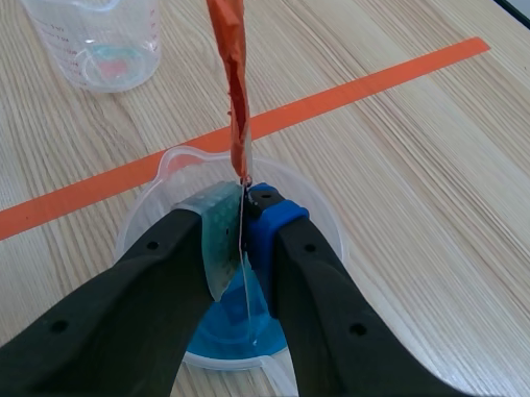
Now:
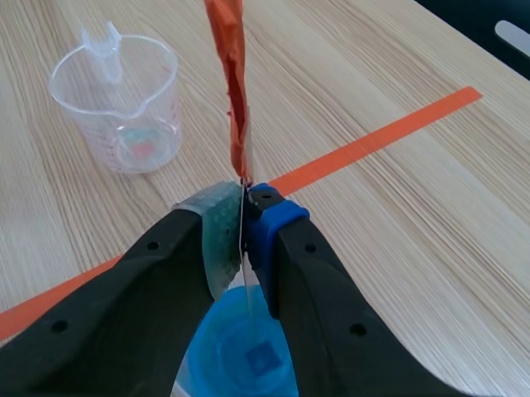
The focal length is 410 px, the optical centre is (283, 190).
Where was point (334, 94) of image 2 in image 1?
[333, 30]
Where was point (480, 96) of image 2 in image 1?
[488, 48]
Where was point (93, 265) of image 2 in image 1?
[46, 190]
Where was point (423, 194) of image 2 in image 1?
[424, 142]
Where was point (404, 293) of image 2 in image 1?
[400, 243]
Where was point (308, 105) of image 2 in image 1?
[304, 39]
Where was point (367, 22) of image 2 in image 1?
out of view
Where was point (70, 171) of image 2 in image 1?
[25, 85]
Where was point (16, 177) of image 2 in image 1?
out of view
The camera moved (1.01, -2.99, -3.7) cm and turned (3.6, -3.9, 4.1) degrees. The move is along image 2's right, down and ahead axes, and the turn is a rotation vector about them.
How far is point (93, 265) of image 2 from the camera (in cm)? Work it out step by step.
Same point in image 1: (46, 190)
Lens distortion: small
Without the rotation = (46, 190) rotated by (-3.6, 3.9, -4.1) degrees = (83, 231)
Shift in y = 231 - 265 = -34 px
Pixels from centre = 231 - 190 = 41 px
Depth = (focal length * move down - pixels from centre * move ahead) / shift = (410 * (-2.99) - 41 * (-3.7)) / (-34) = (-1225.9 - (-151.7)) / (-34) = -1074.2 / (-34) = 31.6 cm
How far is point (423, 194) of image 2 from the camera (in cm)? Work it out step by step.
Same point in image 1: (424, 142)
Lens distortion: small
Without the rotation = (424, 142) rotated by (-3.6, 3.9, -4.1) degrees = (452, 156)
Shift in y = 156 - 194 = -38 px
Pixels from centre = 156 - 190 = -34 px
Depth = (focal length * move down - pixels from centre * move ahead) / shift = (410 * (-2.99) - (-34) * (-3.7)) / (-38) = (-1225.9 - 125.8) / (-38) = -1351.7 / (-38) = 35.6 cm
